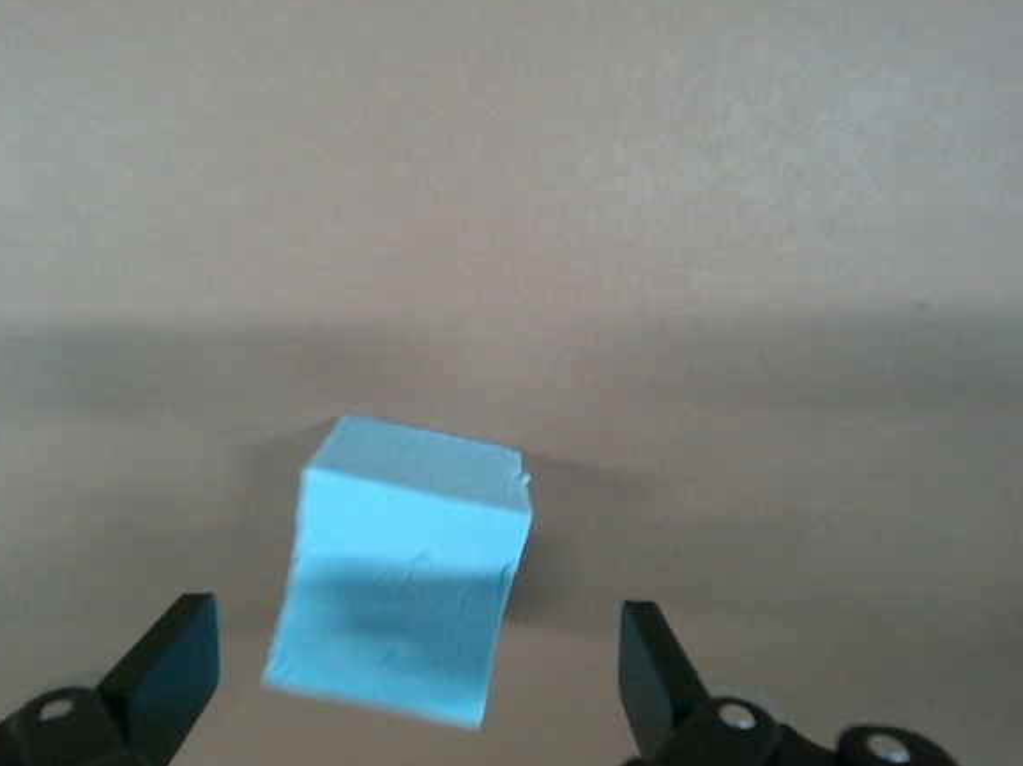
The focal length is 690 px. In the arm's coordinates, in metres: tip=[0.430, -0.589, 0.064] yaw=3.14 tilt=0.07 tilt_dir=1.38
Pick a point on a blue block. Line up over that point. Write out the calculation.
Blue block: at (407, 595)
Where the gripper would land: (422, 621)
Offset right in the picture ≈ -0.004 m
Offset up in the picture ≈ 0.007 m
Picture right, in the arm's axes = (cos(yaw), sin(yaw)) = (cos(3.14), sin(3.14)) = (-1.000, 0.002)
Picture up, in the arm's axes = (-sin(yaw), cos(yaw)) = (-0.002, -1.000)
Move = offset right * picture right + offset up * picture up = -0.004 * (-1.000, 0.002) + 0.007 * (-0.002, -1.000) = (0.004, -0.007) m
New position = tip + move = (0.430, -0.589) + (0.004, -0.007) = (0.434, -0.596) m
Distance to move = sqrt(0.004^2 + (-0.007)^2) = 0.008 m
Lined up already (within 0.02 m)? 0.008 < 0.02, so yes
